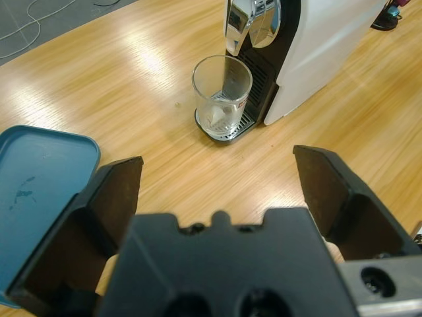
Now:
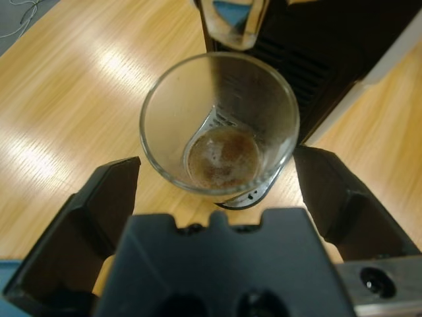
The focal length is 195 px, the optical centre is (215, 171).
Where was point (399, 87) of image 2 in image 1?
[327, 111]
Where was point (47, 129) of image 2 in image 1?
[119, 74]
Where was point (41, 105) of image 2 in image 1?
[118, 60]
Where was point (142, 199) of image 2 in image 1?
[166, 127]
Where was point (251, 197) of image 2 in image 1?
[227, 137]
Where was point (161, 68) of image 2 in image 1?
[197, 61]
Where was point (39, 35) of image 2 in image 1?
[124, 16]
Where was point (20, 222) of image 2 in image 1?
[89, 119]
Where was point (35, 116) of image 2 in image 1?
[113, 64]
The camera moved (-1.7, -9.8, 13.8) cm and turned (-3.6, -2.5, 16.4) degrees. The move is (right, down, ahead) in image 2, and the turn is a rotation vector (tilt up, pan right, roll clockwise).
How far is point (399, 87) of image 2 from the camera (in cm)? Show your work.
In image 1: (327, 111)
Lens distortion: too large to triangulate
Depth ~ 20.3 cm
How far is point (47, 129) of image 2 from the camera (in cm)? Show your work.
In image 1: (119, 74)
Lens distortion: small
Corrected for the turn = (119, 74) rotated by (3.6, 2.5, -16.4) degrees = (102, 91)
Parallax in x = 102 - 47 = 55 px
Pixels from centre = 102 - 215 = -113 px
Depth = (focal length * move right - pixels from centre * move ahead) / parallax = (195 * (-1.7) - (-113) * 13.8) / 55 = (-331.5 - (-1559.4)) / 55 = 1227.9 / 55 = 22.3 cm
